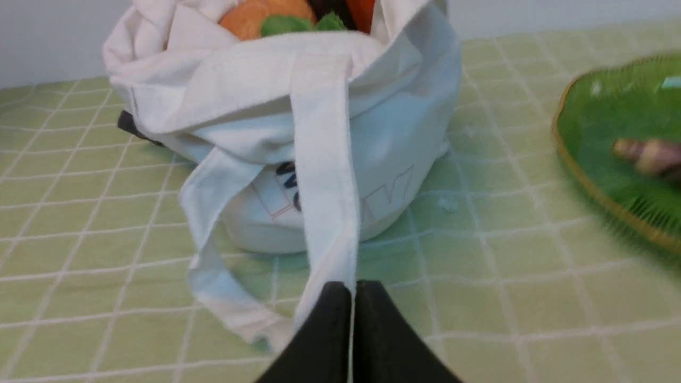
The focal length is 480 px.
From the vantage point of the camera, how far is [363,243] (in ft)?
1.096

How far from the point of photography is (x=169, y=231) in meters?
0.352

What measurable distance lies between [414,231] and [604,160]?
0.581ft

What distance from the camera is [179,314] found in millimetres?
293

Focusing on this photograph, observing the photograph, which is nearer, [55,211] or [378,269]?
[378,269]

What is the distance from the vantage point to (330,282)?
0.371 ft

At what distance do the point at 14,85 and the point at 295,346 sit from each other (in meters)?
0.617

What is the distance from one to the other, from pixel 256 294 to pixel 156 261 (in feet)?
0.257

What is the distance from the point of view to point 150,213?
36.7 cm

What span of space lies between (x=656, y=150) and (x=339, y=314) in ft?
1.121

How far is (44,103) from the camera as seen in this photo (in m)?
0.517

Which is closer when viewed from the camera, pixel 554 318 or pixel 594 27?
pixel 554 318

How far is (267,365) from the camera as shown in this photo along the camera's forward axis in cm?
26.6

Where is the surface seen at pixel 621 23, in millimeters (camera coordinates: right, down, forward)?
(348, -218, 603)

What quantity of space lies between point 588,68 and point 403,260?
0.339 m

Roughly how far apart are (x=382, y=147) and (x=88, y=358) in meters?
0.201

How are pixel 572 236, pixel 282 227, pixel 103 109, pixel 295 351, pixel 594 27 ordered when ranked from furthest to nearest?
pixel 594 27
pixel 103 109
pixel 572 236
pixel 282 227
pixel 295 351

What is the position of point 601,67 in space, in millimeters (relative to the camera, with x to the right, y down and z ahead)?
(275, -138, 513)

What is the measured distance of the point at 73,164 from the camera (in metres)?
0.423

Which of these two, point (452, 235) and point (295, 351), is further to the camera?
point (452, 235)

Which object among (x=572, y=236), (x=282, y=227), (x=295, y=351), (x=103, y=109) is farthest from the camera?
(x=103, y=109)

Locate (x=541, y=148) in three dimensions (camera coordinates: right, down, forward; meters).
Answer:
(0.169, -0.042, 0.411)

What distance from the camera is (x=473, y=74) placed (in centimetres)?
51.1
